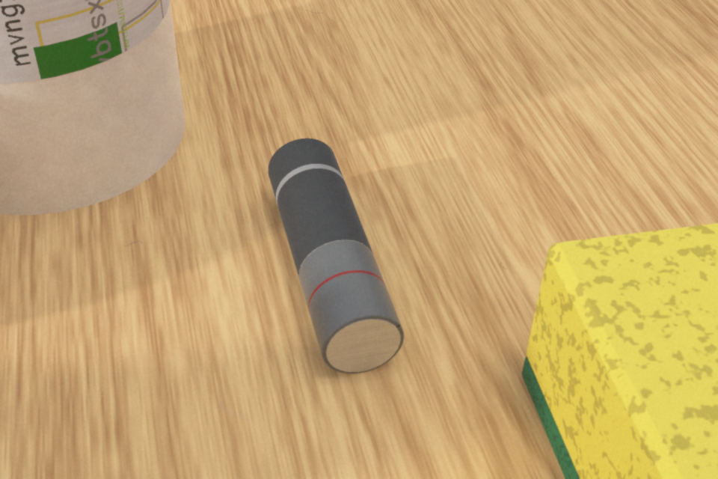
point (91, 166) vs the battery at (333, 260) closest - The battery at (333, 260)
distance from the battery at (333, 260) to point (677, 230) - 73 millimetres
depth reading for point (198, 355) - 208 millimetres
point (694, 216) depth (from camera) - 248 millimetres
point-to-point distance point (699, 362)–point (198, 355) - 107 millimetres
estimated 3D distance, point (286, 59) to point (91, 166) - 88 millimetres
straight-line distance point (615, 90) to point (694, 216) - 61 millimetres
